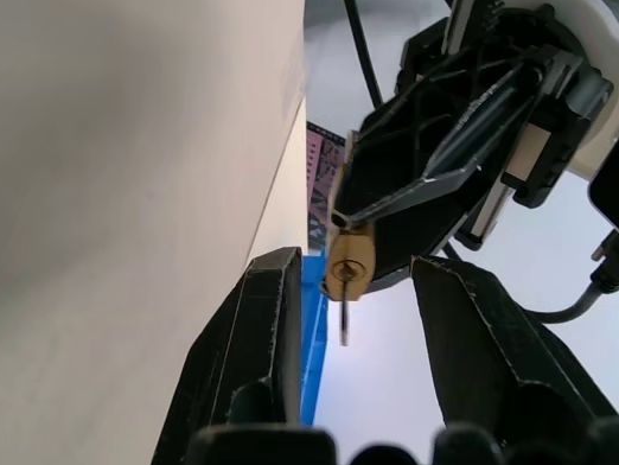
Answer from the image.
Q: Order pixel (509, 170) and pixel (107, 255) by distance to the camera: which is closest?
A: Pixel (509, 170).
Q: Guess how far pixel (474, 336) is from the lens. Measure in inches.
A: 2.8 inches.
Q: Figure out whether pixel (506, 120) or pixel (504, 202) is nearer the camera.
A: Pixel (506, 120).
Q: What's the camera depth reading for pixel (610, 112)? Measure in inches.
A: 5.4 inches.
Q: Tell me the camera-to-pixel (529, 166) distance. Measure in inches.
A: 5.1 inches.
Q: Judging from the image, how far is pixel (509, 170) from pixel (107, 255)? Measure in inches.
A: 6.3 inches.
